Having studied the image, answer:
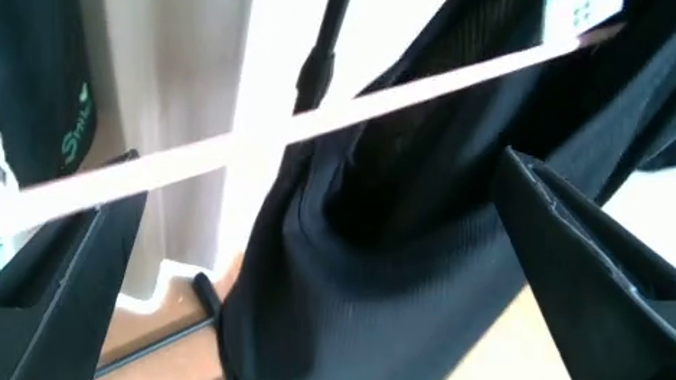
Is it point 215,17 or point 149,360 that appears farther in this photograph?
point 149,360

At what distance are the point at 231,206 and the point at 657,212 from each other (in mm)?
1034

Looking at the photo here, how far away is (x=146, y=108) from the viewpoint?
655mm

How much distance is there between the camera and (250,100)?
0.743m

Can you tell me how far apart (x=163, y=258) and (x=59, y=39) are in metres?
0.743

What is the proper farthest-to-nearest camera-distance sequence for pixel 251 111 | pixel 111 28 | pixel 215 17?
pixel 251 111, pixel 215 17, pixel 111 28

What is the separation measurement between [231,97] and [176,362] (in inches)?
25.50

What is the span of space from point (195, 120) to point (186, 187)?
7.91 inches

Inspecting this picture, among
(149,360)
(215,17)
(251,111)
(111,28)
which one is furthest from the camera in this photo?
(149,360)

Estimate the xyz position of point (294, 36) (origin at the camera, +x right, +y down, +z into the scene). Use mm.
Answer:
(-68, -238, 721)

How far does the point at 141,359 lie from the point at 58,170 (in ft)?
2.144

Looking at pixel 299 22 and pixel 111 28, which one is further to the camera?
pixel 299 22

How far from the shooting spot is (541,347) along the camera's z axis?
1328mm

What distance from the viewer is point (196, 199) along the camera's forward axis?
91.9cm

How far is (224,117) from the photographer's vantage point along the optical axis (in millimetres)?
746

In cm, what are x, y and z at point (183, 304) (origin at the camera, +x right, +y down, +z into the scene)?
(-37.4, 27.7, 110.5)

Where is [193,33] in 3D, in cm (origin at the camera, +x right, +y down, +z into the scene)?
(-19.4, -21.1, 61.2)

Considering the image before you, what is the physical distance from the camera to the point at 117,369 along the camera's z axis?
38.40 inches

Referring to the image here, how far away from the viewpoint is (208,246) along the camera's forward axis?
3.472ft

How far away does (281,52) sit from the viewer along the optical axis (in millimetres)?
725

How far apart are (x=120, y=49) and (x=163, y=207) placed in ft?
1.584

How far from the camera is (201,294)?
3.685 feet
